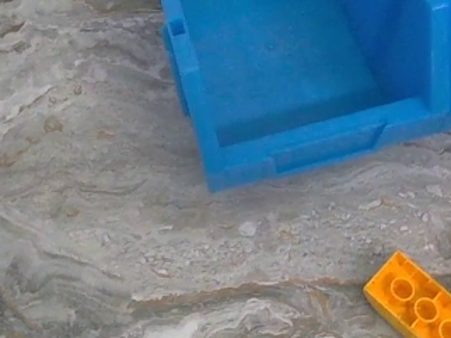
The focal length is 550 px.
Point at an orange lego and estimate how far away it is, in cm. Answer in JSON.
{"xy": [419, 309], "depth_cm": 31.1}
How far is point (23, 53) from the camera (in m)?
0.457
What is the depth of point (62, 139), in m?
0.411
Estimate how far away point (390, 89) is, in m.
0.383
